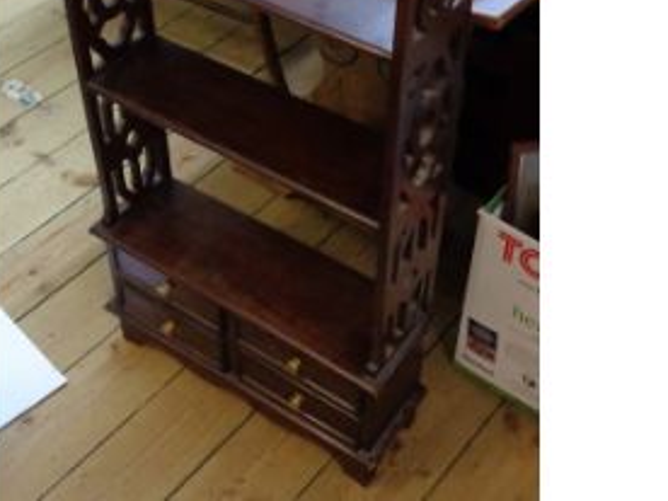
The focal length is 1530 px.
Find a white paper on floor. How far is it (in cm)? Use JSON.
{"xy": [18, 373], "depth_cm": 216.3}
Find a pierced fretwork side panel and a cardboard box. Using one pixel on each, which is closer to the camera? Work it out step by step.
Pierced fretwork side panel: pixel (429, 95), depth ≈ 172.2 cm
Cardboard box: pixel (502, 308), depth ≈ 202.4 cm
Compare the depths: 172.2 < 202.4
Closer to the camera: pierced fretwork side panel
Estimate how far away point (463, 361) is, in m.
2.141
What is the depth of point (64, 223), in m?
2.405
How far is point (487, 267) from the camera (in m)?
2.002
